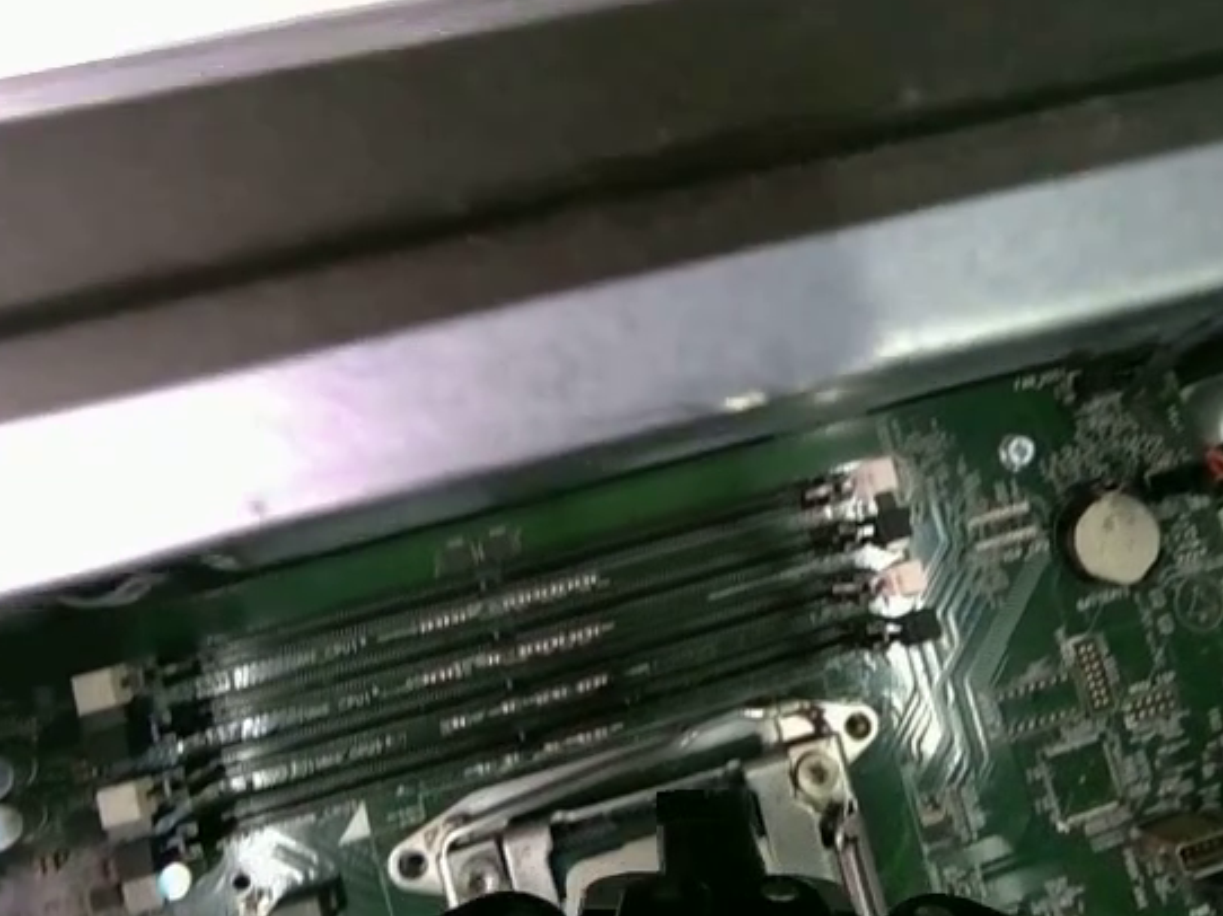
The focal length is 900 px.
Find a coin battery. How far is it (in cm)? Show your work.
Location: (1106, 535)
Edge pixels: (1111, 492), (1111, 583)
Apparent span = 583 - 492 = 91 px
True span: about 2.0 cm
Depth = focal length * true span / apparent span = 900 * 2.0 / 91 = 19.8 cm
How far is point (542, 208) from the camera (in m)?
0.038
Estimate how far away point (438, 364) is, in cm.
3.7
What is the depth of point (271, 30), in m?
0.209
